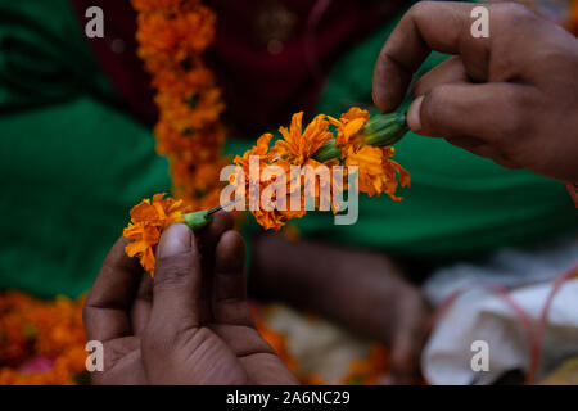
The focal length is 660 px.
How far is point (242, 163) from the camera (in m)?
0.298
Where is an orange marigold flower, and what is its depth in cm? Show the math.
Location: (150, 227)
Endpoints: (135, 256), (168, 197)
Apparent span = sqrt((168 - 135)^2 + (256 - 197)^2) = 68 px
Physical span: about 3.2 cm
Distance = focal length * physical span / apparent span = 660 * 3.2 / 68 = 31.1 cm
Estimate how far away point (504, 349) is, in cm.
44.1
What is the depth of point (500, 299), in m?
0.451
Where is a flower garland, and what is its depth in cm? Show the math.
Location: (290, 153)
Endpoints: (123, 233), (403, 130)
Apparent span = sqrt((403 - 123)^2 + (233 - 130)^2) = 298 px
Physical span: about 13.2 cm
Distance = focal length * physical span / apparent span = 660 * 13.2 / 298 = 29.2 cm
